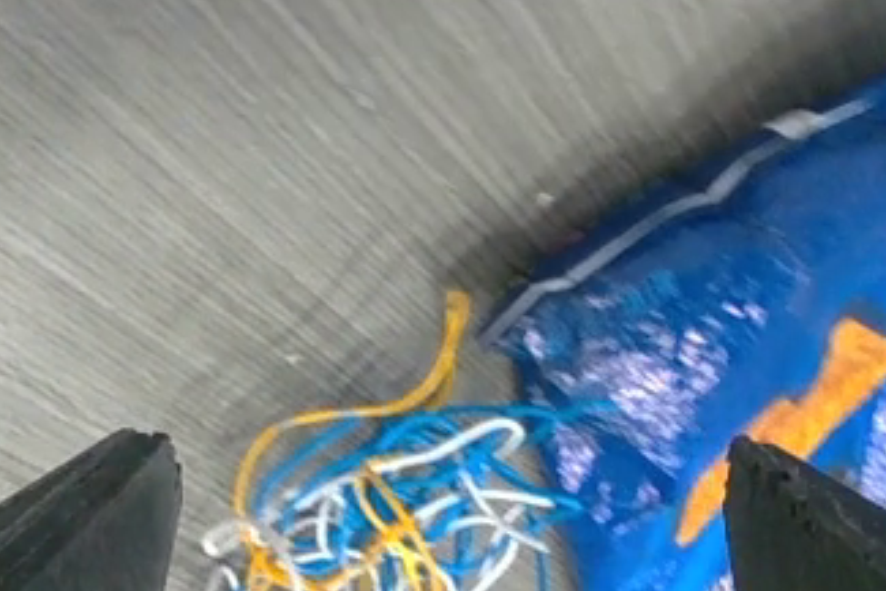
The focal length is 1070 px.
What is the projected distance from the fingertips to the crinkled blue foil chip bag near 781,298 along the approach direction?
0.095 meters
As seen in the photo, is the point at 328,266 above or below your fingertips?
above
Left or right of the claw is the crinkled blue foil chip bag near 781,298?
right
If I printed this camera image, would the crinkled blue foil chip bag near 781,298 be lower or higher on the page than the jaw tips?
higher
